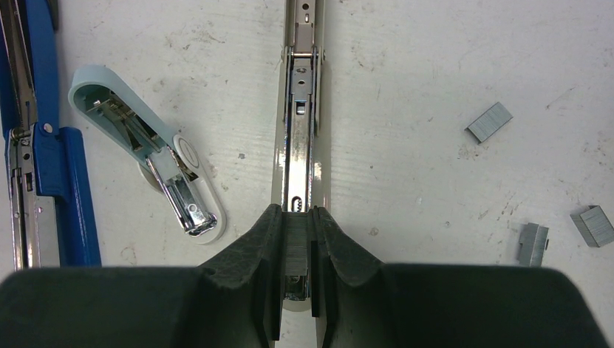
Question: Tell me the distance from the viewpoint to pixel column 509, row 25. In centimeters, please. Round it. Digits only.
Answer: 20

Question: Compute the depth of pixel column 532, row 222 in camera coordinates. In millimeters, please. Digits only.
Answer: 188

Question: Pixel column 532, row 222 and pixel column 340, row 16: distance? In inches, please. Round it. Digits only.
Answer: 7

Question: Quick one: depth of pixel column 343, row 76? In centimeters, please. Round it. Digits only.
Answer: 21

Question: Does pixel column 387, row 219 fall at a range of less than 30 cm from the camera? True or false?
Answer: True.

